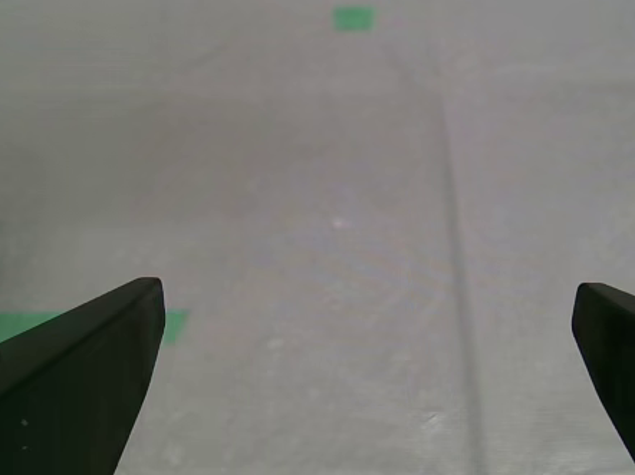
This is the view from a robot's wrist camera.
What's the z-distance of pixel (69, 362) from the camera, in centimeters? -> about 7.4 centimeters
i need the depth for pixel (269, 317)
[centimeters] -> about 32.5 centimeters
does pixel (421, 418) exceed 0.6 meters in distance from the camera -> no
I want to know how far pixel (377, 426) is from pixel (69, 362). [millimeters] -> about 261 millimeters
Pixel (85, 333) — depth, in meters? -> about 0.080 meters
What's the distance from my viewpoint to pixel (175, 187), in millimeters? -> about 345 millimeters
